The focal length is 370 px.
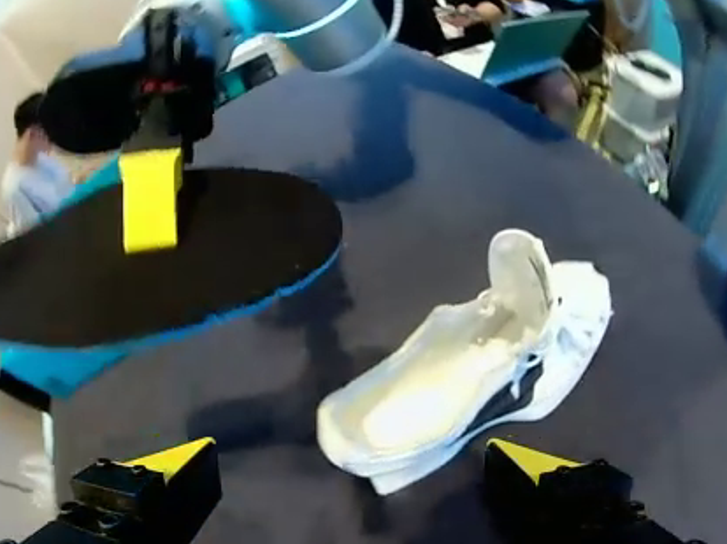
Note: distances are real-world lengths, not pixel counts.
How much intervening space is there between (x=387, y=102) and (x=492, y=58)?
39.6 cm

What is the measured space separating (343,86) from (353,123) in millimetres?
183

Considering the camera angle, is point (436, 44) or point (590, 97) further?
point (590, 97)

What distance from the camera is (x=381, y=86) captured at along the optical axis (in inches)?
27.80

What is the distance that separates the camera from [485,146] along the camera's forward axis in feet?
1.694

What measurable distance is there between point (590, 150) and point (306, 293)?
46.2 cm

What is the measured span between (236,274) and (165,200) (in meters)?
0.042

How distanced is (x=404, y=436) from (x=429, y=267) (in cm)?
20.4

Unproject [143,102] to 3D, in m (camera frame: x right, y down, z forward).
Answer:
(-0.109, -0.088, 0.149)

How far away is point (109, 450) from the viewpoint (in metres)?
0.371

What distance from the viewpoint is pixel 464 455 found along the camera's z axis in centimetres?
28.9

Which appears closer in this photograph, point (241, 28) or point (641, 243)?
point (241, 28)

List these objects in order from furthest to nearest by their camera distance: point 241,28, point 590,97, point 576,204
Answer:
point 590,97 → point 576,204 → point 241,28

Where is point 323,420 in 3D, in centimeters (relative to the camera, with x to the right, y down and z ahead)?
(-2.6, 9.7, 23.0)

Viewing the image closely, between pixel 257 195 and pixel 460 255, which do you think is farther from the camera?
pixel 460 255

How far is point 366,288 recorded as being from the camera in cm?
42.1

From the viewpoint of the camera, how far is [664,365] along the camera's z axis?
0.275 metres

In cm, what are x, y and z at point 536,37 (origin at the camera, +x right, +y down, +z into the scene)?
(46.0, -63.5, 76.8)

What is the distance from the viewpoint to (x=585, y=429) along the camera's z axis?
0.270 meters

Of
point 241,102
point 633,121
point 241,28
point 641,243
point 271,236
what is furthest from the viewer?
point 633,121

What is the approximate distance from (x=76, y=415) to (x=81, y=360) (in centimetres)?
9.7

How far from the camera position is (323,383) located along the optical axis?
36.4cm

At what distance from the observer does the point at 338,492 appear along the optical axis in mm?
294
